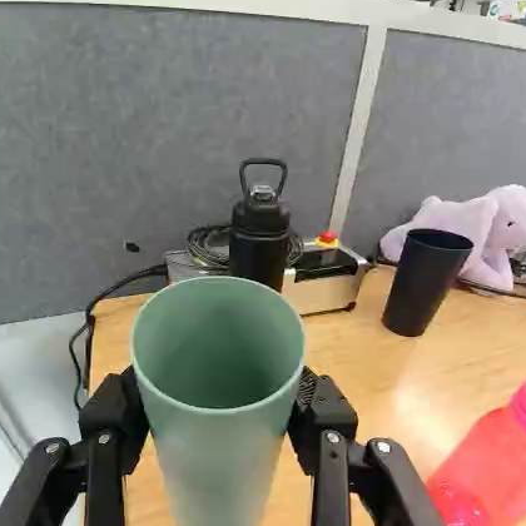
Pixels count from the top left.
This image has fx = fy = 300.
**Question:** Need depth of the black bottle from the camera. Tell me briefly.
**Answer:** It's about 343 millimetres away.

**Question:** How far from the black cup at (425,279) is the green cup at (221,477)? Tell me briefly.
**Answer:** Looks like 471 millimetres.

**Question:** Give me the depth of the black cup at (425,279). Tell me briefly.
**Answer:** It's roughly 456 millimetres from the lens.

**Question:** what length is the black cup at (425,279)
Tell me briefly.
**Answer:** It comes to about 179 millimetres.

